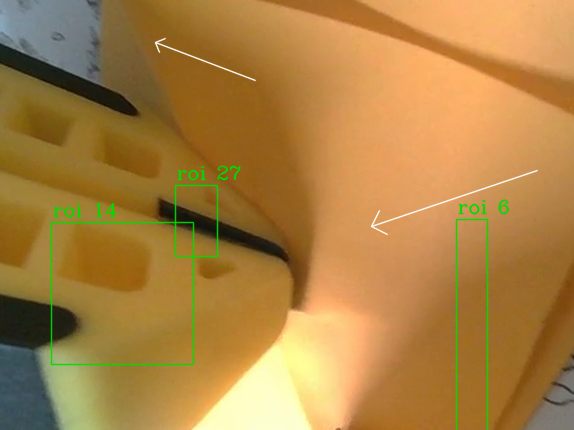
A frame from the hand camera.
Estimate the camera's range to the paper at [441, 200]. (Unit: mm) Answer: 67
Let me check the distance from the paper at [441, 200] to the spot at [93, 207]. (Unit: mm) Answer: 43
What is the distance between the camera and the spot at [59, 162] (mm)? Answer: 76
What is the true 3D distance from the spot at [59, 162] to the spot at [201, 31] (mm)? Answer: 27
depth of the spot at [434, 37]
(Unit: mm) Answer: 62
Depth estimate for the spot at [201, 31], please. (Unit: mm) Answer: 83
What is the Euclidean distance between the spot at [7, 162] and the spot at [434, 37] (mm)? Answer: 55
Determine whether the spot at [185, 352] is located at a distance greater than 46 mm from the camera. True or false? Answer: true
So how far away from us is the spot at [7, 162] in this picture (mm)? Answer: 74
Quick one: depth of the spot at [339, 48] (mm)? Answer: 70
